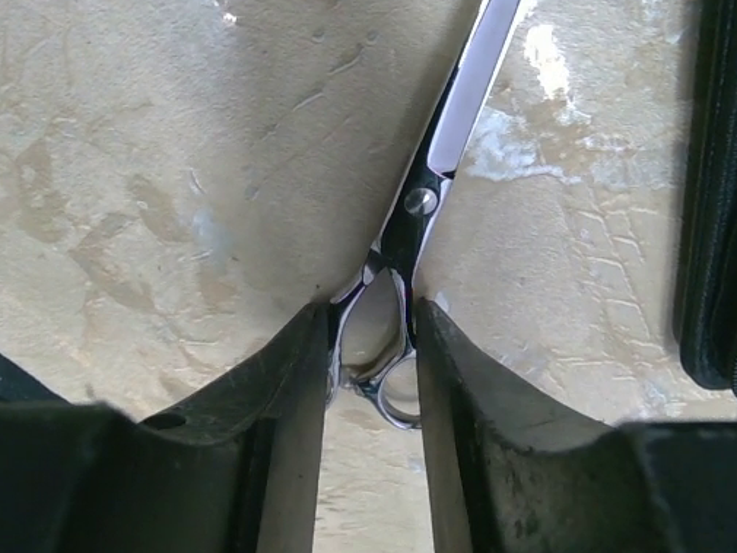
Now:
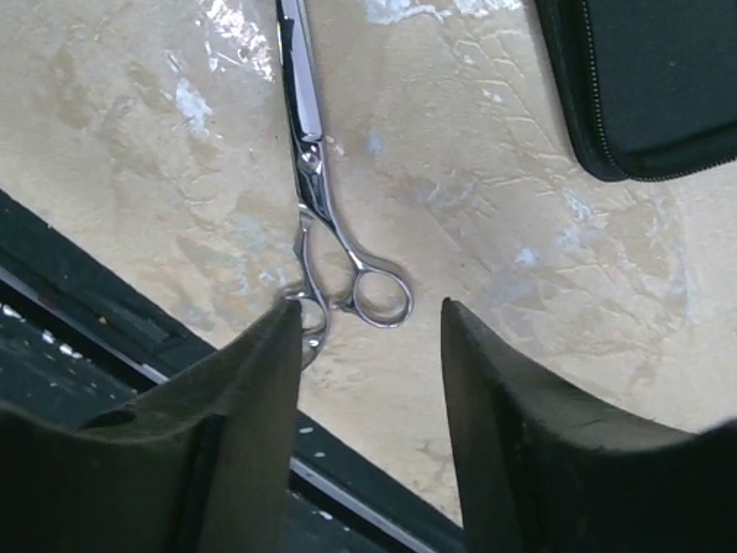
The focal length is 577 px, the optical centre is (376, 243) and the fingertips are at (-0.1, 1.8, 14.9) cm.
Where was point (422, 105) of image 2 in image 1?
[512, 275]
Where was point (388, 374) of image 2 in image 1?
[387, 526]
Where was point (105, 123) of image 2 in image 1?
[86, 241]
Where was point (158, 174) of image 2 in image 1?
[149, 307]
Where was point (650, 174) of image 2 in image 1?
out of view
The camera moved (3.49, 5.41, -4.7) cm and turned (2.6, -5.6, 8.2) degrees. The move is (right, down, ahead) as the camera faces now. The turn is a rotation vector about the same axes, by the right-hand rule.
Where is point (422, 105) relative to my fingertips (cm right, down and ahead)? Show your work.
Match in image 1: (512, 275)
Lens distortion: small
Without the rotation = (512, 275) rotated by (-2.6, 5.6, -8.2) degrees = (579, 278)
Shift in y = 278 - 105 = 173 px
Pixels from centre = 278 - 243 = 35 px
Depth = (focal length × move down - pixels from centre × move ahead) / shift = (577 × 5.41 - 35 × (-4.7)) / 173 = (3121.57 - (-164.5)) / 173 = 3286.07 / 173 = 19.0 cm
Right of the camera = (x - centre x) × depth / focal length = (422 - 376) × 19.0 / 577 = 1.5 cm
Down from the camera = (y - centre y) × depth / focal length = (105 - 243) × 19.0 / 577 = -4.5 cm
Offset = (right, down, depth) - fingertips = (1.5, -4.5, 19.0) - (-0.1, 1.8, 14.9) = (1.6, -6.3, 4.1) cm
Would closing now pinch that exact spot? no
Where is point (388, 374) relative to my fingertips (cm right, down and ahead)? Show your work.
Match in image 1: (387, 526)
Lens distortion: small
Without the rotation = (387, 526) rotated by (-2.6, 5.6, -8.2) degrees = (488, 554)
Shift in y = 554 - 374 = 180 px
Pixels from centre = 554 - 243 = 311 px
Depth = (focal length × move down - pixels from centre × move ahead) / shift = (577 × 5.41 - 311 × (-4.7)) / 180 = (3121.57 - (-1461.7)) / 180 = 4583.27 / 180 = 25.5 cm
Right of the camera = (x - centre x) × depth / focal length = (388 - 376) × 25.5 / 577 = 0.5 cm
Down from the camera = (y - centre y) × depth / focal length = (374 - 243) × 25.5 / 577 = 5.8 cm
Offset = (right, down, depth) - fingertips = (0.5, 5.8, 25.5) - (-0.1, 1.8, 14.9) = (0.6, 4.0, 10.6) cm
Would closing now pinch that exact spot? no
